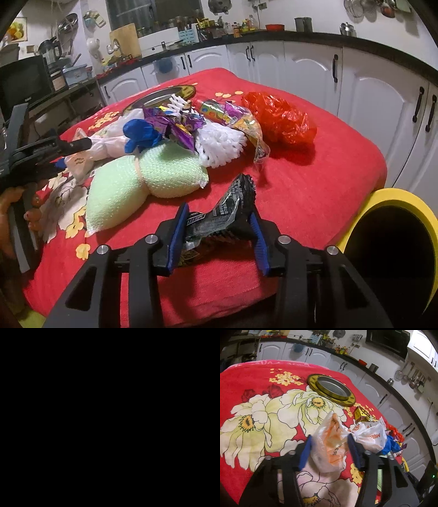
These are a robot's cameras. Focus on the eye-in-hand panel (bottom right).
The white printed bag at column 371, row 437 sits 149 mm from the camera.
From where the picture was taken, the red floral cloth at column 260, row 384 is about 151 mm away.
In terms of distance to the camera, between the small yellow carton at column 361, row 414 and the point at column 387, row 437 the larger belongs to the small yellow carton at column 361, row 414.
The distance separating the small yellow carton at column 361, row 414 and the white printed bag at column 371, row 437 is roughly 81 mm.
